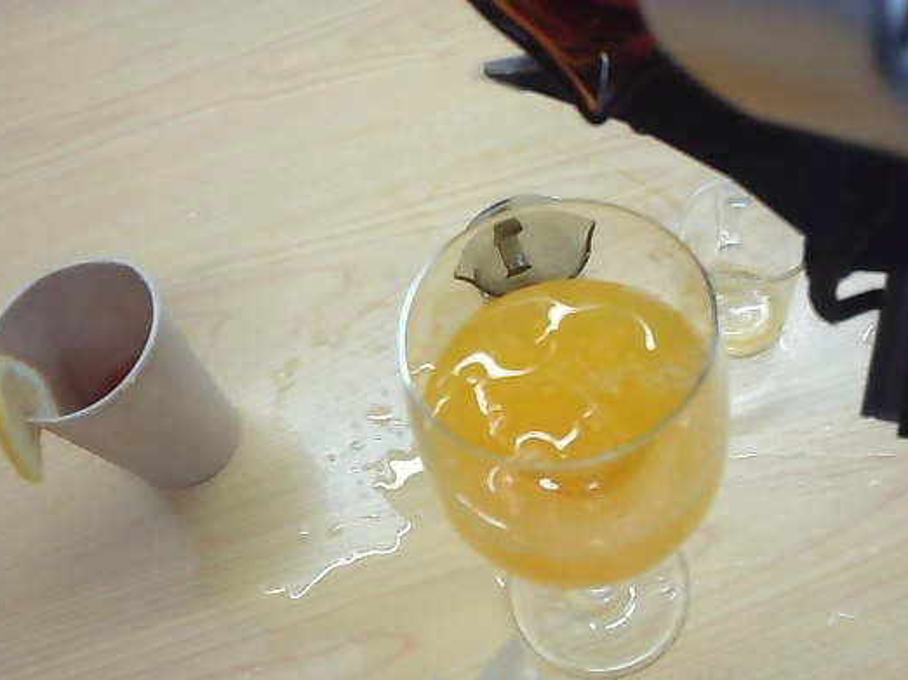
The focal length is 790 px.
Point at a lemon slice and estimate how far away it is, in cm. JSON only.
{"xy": [16, 392], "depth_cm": 29.1}
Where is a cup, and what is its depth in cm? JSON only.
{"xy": [141, 404], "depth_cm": 31.2}
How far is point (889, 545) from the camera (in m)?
0.326
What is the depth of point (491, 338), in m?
0.198
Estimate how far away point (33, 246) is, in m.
0.471
